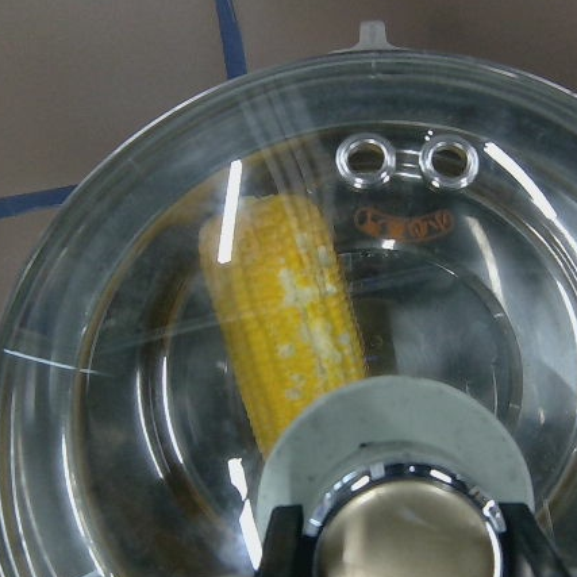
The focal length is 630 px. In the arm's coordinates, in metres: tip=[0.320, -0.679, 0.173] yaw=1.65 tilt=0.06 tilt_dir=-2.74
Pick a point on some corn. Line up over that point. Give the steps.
Corn: at (276, 288)
Where the gripper would land: (398, 538)
Offset right in the image: about -0.039 m
Offset up in the image: about 0.063 m
Image right, in the arm's axes = (cos(yaw), sin(yaw)) = (cos(1.65), sin(1.65)) = (-0.079, 0.997)
Image up, in the arm's axes = (-sin(yaw), cos(yaw)) = (-0.997, -0.079)
Move = offset right * image right + offset up * image up = -0.039 * (-0.079, 0.997) + 0.063 * (-0.997, -0.079) = (-0.060, -0.044) m
New position = tip + move = (0.320, -0.679) + (-0.060, -0.044) = (0.260, -0.723) m
Distance to move = sqrt((-0.060)^2 + (-0.044)^2) = 0.074 m
Lined up before the move (within 0.02 m)? 0.074 >= 0.02, so no
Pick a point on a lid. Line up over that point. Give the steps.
Lid: at (337, 220)
Where the gripper would land: (398, 538)
Offset right in the image: about -0.017 m
Offset up in the image: about 0.088 m
Image right, in the arm's axes = (cos(yaw), sin(yaw)) = (cos(1.65), sin(1.65)) = (-0.079, 0.997)
Image up, in the arm's axes = (-sin(yaw), cos(yaw)) = (-0.997, -0.079)
Move = offset right * image right + offset up * image up = -0.017 * (-0.079, 0.997) + 0.088 * (-0.997, -0.079) = (-0.086, -0.024) m
New position = tip + move = (0.320, -0.679) + (-0.086, -0.024) = (0.234, -0.703) m
Distance to move = sqrt((-0.086)^2 + (-0.024)^2) = 0.089 m
Lined up before the move (within 0.02 m)? 0.089 >= 0.02, so no
